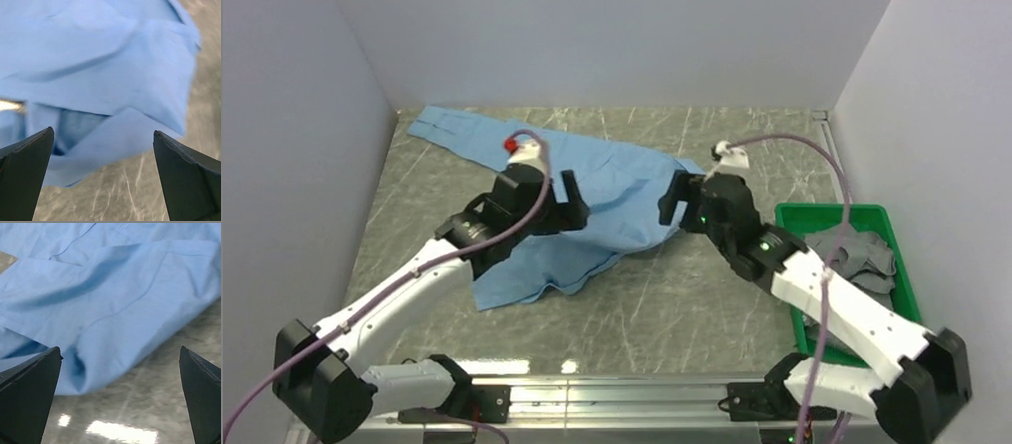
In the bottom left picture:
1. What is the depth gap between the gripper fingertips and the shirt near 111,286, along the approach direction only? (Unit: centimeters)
approx. 19.2 cm
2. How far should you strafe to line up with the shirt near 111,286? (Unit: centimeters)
2.1 cm to the left
